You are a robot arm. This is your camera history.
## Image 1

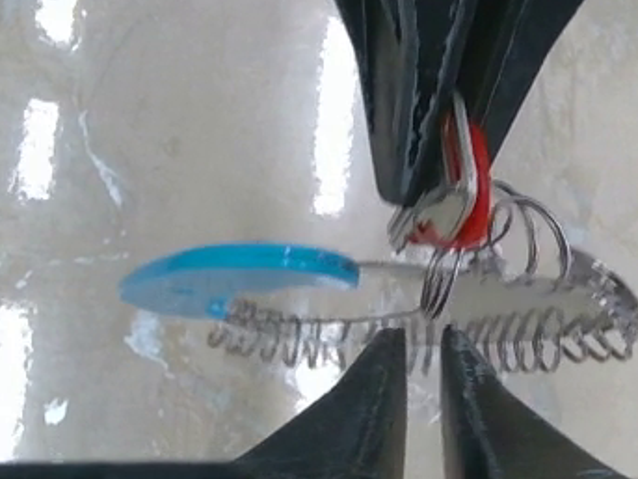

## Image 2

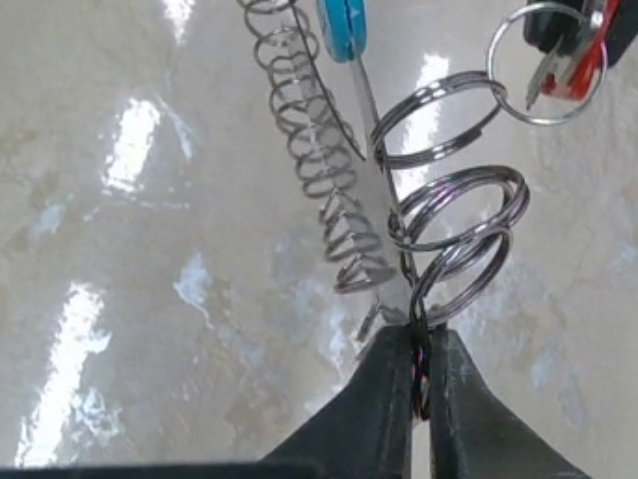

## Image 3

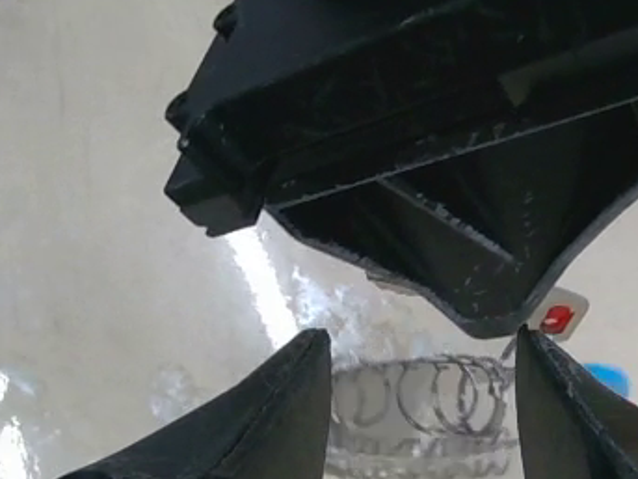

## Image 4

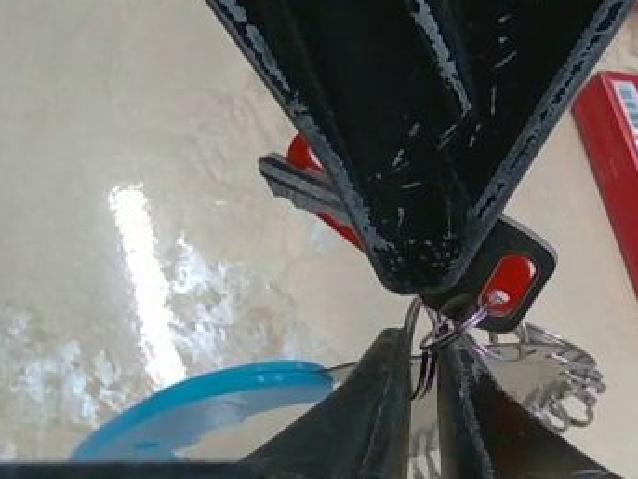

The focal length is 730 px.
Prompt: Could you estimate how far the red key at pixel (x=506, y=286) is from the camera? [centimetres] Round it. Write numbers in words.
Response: Twelve centimetres.

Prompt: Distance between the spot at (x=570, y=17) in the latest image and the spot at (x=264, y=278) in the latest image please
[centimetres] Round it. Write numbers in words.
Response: Thirty-three centimetres.

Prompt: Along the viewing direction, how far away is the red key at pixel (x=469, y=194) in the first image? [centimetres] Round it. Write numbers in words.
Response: Twelve centimetres.

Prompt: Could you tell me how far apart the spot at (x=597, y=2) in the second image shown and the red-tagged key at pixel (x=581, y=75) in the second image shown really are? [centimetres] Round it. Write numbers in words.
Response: One centimetre.

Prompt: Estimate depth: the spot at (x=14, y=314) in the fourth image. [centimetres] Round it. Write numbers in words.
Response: Thirty-seven centimetres.

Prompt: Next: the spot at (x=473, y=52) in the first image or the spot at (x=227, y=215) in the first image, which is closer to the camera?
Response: The spot at (x=473, y=52) in the first image.

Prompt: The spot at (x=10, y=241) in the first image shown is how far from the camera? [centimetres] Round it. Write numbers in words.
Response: Thirty-three centimetres.

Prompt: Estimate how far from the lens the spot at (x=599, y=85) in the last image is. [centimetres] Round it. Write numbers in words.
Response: Forty-nine centimetres.

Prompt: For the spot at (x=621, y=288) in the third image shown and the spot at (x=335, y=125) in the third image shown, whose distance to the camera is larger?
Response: The spot at (x=621, y=288) in the third image shown.

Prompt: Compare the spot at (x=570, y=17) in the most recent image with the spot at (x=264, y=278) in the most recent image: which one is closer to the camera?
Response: The spot at (x=570, y=17) in the most recent image.

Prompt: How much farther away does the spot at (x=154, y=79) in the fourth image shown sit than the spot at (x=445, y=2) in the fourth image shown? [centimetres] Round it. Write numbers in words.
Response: Thirty-five centimetres.

